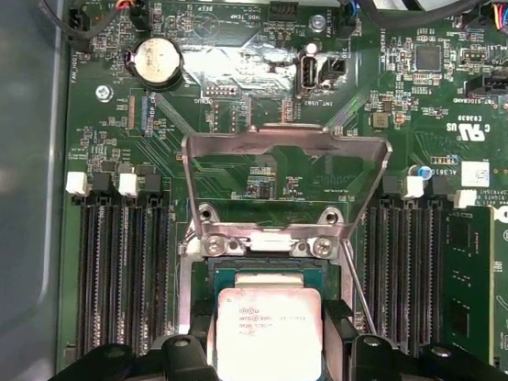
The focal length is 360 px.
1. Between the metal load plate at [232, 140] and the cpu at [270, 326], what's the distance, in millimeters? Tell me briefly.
Close to 80 millimetres.
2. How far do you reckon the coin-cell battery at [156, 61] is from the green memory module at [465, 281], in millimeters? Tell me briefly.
157 millimetres
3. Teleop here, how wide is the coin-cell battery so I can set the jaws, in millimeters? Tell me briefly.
Around 24 millimetres, I'd say.
